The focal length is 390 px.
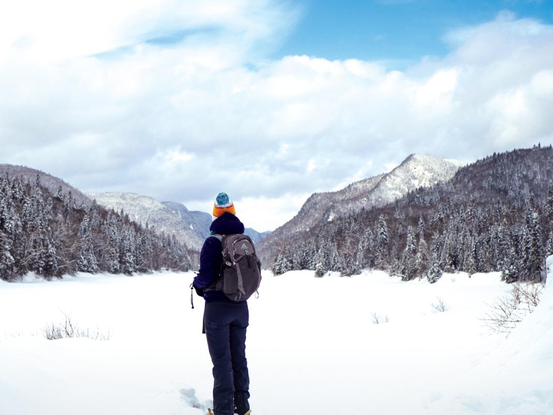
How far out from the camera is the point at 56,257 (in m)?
61.2

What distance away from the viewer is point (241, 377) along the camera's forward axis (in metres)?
4.73

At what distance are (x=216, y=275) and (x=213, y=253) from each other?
0.27m

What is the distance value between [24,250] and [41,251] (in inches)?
139

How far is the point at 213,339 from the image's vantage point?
4528 millimetres

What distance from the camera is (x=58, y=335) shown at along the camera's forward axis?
8436 millimetres

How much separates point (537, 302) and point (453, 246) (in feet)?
220

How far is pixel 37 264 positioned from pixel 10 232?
7992 millimetres

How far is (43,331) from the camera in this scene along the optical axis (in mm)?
10881

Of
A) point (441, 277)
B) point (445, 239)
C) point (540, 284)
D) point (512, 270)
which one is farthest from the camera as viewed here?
point (445, 239)

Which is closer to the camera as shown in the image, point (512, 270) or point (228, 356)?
point (228, 356)

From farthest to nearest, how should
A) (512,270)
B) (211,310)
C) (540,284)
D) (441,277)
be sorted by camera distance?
(441,277) → (512,270) → (540,284) → (211,310)

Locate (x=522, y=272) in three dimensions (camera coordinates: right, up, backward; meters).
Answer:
(27.86, -7.50, -49.17)

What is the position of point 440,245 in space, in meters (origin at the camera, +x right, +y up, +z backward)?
(29.61, -7.04, -76.71)

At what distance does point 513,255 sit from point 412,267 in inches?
744

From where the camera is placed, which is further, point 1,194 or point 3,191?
point 3,191

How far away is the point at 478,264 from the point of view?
6590 centimetres

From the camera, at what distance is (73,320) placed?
634 inches

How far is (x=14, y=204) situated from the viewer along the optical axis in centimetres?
6672

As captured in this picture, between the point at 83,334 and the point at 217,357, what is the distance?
665cm

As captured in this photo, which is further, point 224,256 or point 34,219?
point 34,219

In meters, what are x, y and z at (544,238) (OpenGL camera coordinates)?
(34.73, -4.14, -56.67)

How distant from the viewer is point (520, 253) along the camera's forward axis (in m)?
51.4
